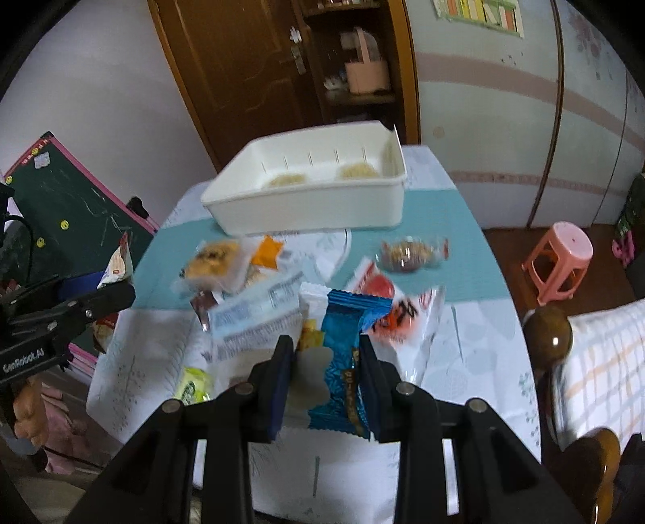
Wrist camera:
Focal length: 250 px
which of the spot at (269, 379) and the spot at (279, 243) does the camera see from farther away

the spot at (279, 243)

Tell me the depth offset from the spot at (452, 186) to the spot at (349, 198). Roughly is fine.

around -3 in

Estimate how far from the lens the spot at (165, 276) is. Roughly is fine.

around 15 in

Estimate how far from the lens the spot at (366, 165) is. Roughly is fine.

around 16 in

